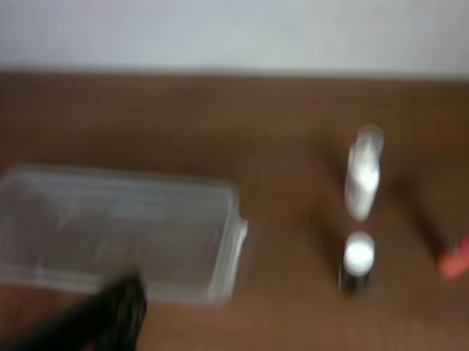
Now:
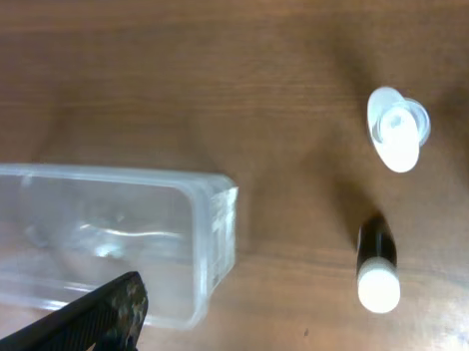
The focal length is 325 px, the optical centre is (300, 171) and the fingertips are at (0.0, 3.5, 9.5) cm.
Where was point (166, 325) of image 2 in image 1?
[179, 300]
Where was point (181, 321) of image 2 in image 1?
[196, 294]
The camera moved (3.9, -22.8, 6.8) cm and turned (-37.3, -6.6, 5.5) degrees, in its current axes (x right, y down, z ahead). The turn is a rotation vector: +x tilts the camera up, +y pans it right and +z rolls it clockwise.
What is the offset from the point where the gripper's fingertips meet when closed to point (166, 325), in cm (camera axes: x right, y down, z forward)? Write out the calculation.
Same point in image 1: (179, 300)
Lens distortion: small
With the camera's turn undone = (179, 300) rotated by (37.3, 6.6, -5.5) degrees = (227, 88)
Parallax in y = 88 - 325 = -237 px
Pixels from centre = 88 - 171 = -83 px
Depth = (focal length × move down - pixels from centre × move ahead) / parallax = (325 × (-22.8) - (-83) × 6.8) / (-237) = (-7410 - (-564.4)) / (-237) = -6845.6 / (-237) = 28.9 cm
Right of the camera ≈ -12.1 cm
Down from the camera ≈ 13.9 cm
From the fingertips = (right, down, depth) - fingertips = (-12.1, 13.9, 28.9) - (0.0, 3.5, 9.5) = (-12.1, 10.4, 19.4) cm
Between the fingers? no
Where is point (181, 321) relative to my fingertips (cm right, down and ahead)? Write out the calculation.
Same point in image 1: (196, 294)
Lens distortion: small
With the camera's turn undone = (196, 294) rotated by (37.3, 6.6, -5.5) degrees = (241, 81)
Parallax in y = 81 - 321 = -240 px
Pixels from centre = 81 - 171 = -90 px
Depth = (focal length × move down - pixels from centre × move ahead) / parallax = (325 × (-22.8) - (-90) × 6.8) / (-240) = (-7410 - (-612)) / (-240) = -6798 / (-240) = 28.3 cm
Right of the camera ≈ -10.5 cm
Down from the camera ≈ 13.2 cm
From the fingertips = (right, down, depth) - fingertips = (-10.5, 13.2, 28.3) - (0.0, 3.5, 9.5) = (-10.5, 9.7, 18.8) cm
Between the fingers? no
